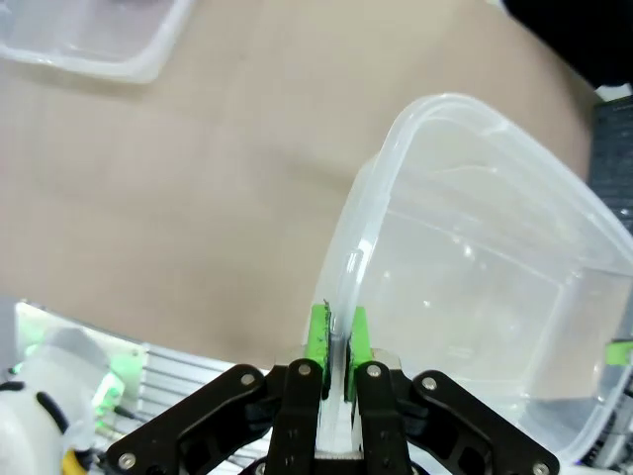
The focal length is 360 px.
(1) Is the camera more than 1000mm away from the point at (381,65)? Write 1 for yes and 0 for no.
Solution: 0
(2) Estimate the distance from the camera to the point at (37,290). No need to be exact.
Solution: 320mm
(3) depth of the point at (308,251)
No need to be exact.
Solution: 419mm
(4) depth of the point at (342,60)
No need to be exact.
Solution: 395mm
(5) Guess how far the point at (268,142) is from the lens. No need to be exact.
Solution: 383mm
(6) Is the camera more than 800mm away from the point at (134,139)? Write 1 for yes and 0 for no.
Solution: 0
